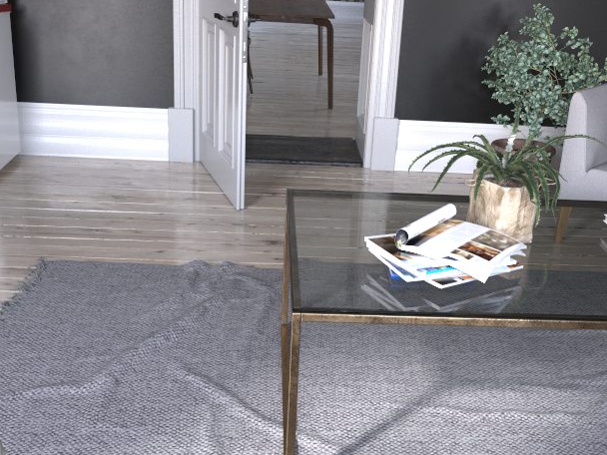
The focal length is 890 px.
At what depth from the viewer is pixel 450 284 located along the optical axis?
234cm

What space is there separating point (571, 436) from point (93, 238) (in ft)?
8.21

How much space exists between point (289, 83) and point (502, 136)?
3.42m

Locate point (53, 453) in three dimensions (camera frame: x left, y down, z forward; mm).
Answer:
(722, 652, 2539)

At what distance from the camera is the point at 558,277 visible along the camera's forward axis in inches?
99.0

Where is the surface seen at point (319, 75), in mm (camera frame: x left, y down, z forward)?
(-174, -1570, 9328)

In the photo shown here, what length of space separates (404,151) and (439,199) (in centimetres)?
260

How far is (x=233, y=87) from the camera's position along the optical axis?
4.72 metres

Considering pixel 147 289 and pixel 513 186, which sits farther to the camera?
pixel 147 289

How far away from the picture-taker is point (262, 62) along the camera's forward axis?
393 inches

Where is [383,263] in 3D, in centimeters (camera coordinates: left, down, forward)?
(-23, 11, 256)

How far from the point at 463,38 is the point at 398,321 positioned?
147 inches

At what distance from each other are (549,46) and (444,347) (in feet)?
8.15

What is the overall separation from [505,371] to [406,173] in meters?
2.76

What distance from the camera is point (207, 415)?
2.77 m

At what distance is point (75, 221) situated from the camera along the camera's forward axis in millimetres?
4540

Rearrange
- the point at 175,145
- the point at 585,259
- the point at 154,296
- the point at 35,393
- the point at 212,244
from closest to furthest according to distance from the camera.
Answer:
the point at 585,259 < the point at 35,393 < the point at 154,296 < the point at 212,244 < the point at 175,145

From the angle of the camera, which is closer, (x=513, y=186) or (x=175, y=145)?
(x=513, y=186)

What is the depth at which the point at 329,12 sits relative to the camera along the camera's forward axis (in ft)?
25.4

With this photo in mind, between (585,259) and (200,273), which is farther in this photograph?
(200,273)

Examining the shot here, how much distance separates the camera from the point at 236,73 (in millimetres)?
4651

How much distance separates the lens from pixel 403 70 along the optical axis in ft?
18.5

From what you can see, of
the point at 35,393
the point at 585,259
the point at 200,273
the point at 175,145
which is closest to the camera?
the point at 585,259
